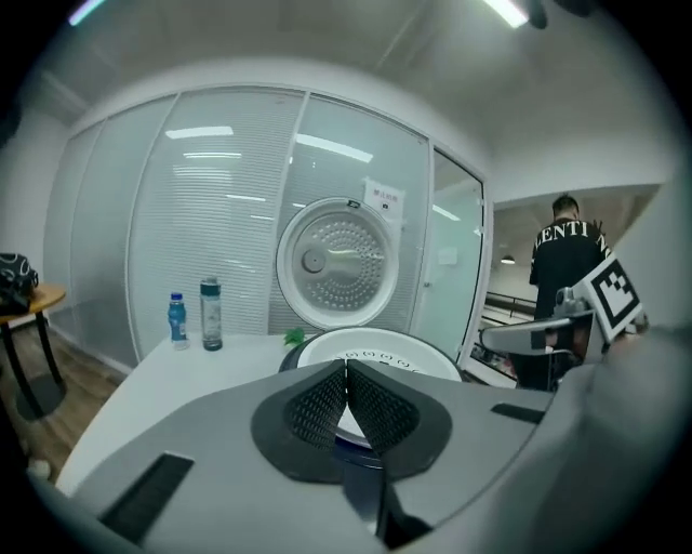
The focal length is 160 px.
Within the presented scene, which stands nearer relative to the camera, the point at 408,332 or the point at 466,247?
the point at 408,332

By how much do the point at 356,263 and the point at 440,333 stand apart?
201.9cm

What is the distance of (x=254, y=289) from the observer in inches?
35.34

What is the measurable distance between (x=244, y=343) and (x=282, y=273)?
0.500 metres

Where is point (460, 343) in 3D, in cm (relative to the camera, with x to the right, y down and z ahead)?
(136.2, 75.7, 162.6)

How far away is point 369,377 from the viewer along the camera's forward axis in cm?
7.7

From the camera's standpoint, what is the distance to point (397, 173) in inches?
42.72

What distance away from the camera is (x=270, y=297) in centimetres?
93.4

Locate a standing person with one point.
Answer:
(563, 245)

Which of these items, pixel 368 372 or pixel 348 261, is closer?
pixel 368 372

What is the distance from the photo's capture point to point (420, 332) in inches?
79.38

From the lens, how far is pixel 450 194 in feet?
4.491

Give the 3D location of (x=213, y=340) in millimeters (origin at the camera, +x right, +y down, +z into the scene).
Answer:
(-468, 218, 474)

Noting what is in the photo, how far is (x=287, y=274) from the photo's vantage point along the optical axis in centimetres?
27.3

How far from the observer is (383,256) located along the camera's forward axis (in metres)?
0.371

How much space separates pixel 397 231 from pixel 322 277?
986 millimetres

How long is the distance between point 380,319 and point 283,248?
3.496 ft

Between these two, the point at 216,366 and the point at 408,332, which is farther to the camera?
the point at 408,332
